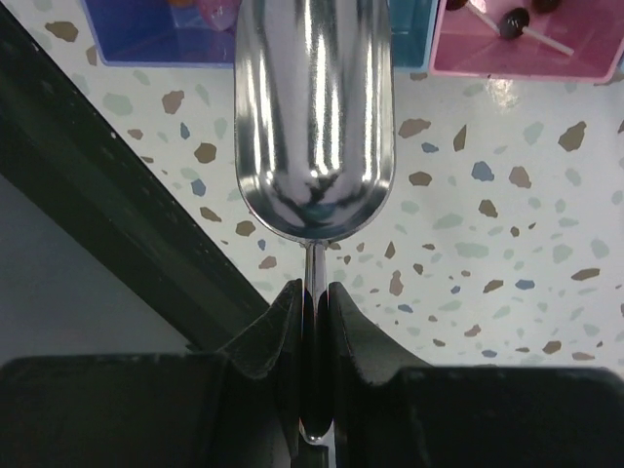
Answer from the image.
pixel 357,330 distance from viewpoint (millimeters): 93
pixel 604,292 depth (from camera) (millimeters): 320
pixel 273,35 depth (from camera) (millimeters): 116
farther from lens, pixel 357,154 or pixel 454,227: pixel 454,227
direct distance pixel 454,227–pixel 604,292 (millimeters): 148
